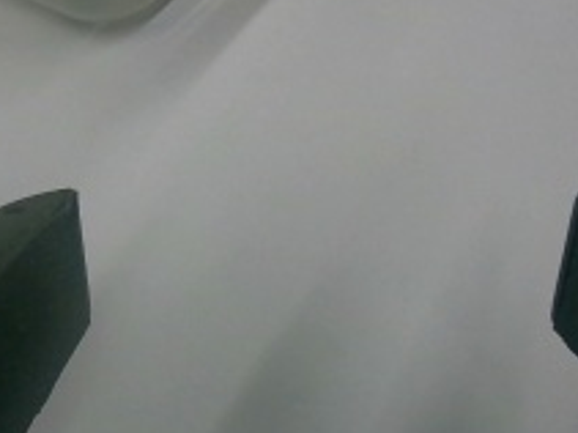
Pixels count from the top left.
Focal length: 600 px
> What distance is point (149, 420) from the camera at? Reply in plain English.
The camera is separated from point (149, 420) by 0.130 metres.
> Distance from point (494, 289) to point (297, 45)? Reply in plain English.
Point (297, 45) and point (494, 289) sit about 0.103 metres from each other.
> Please estimate how far point (272, 12) lies from point (165, 264). Reply in plain English.
The Euclidean distance from point (272, 12) to point (165, 264) measures 0.102 metres.
> How much distance separates the camera from point (272, 12)? Reply in plain English.
Point (272, 12) is at a depth of 0.208 metres.
> Okay, point (297, 45) versus point (486, 201): which one's closer to the camera? Reply in plain English.
Weighing point (297, 45) against point (486, 201) for camera distance, the nearer is point (486, 201).
> Of point (165, 264) and point (261, 393), which has the smaller depth? Reply in plain English.
Looking at point (165, 264) and point (261, 393), the camera sits closer to point (261, 393).
> What's the camera depth reading for point (494, 289)? Reply in plain English.
Judging by eye, point (494, 289) is 0.142 metres from the camera.
